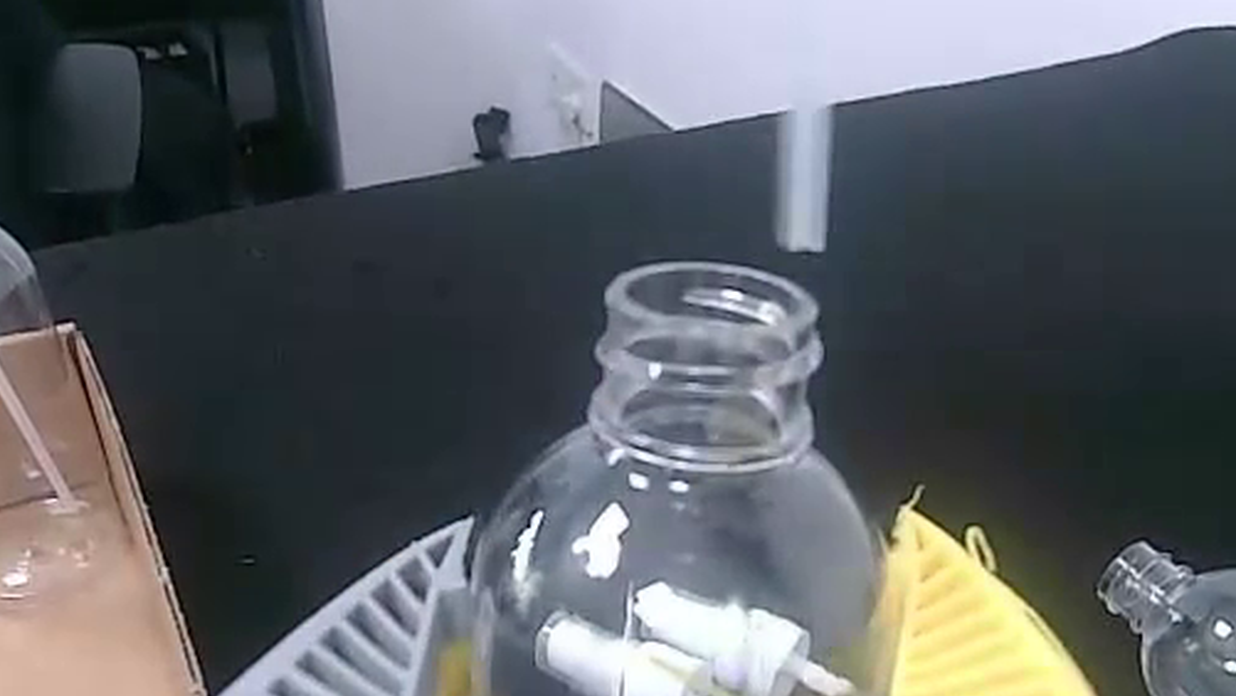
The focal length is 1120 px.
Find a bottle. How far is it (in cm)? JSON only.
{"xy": [677, 551], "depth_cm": 10.2}
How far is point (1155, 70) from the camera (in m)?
0.697
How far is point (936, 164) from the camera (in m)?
0.569
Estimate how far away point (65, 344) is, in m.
0.278
